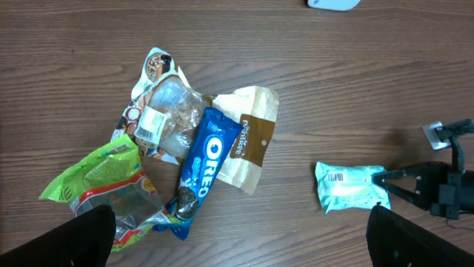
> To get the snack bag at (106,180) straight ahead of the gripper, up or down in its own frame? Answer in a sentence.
The gripper should go down.
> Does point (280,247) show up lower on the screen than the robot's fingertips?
Yes.
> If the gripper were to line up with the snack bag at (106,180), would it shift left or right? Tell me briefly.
left
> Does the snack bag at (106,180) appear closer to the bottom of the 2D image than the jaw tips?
No.
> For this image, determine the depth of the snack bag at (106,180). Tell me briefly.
About 30.9 centimetres.
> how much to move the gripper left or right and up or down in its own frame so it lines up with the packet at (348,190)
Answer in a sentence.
It's 18.0 centimetres right and 18.1 centimetres down in the gripper's frame.
